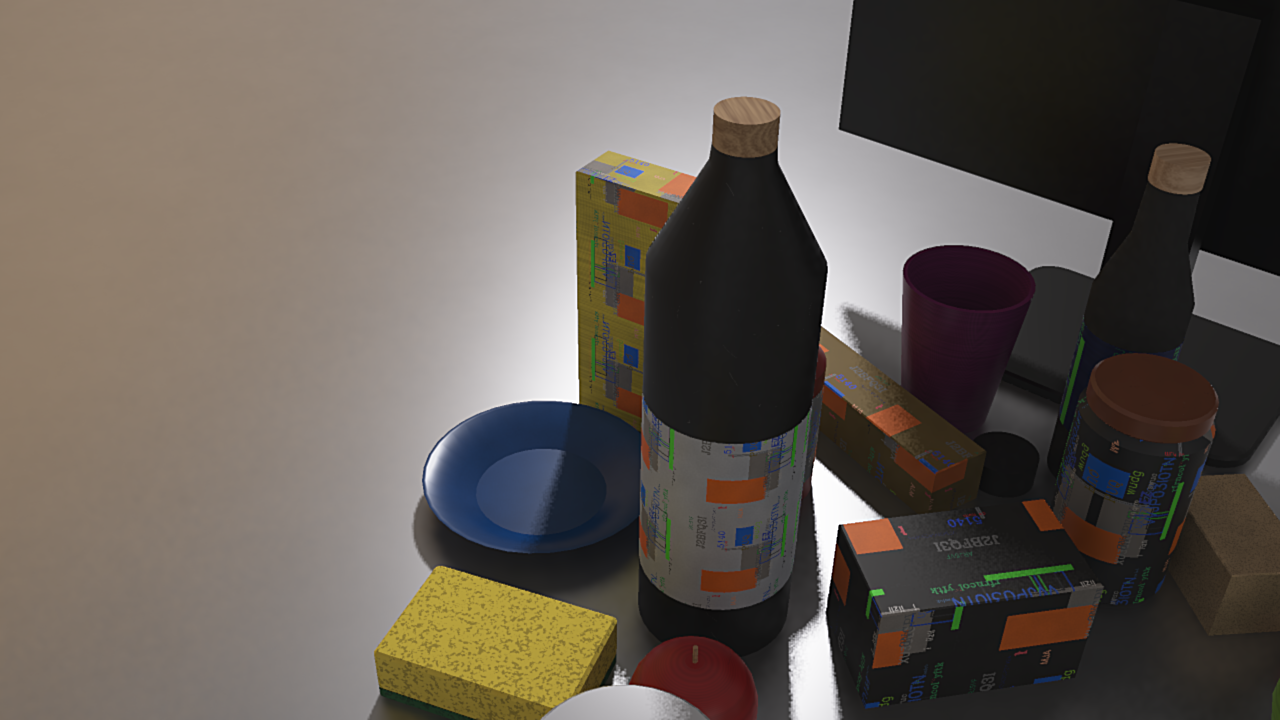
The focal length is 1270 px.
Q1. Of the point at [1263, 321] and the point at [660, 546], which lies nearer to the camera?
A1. The point at [660, 546].

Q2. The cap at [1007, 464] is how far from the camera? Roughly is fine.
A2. ~825 mm.

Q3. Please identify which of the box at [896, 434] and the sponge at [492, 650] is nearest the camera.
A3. The sponge.

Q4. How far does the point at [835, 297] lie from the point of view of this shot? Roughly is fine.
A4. ~1025 mm.

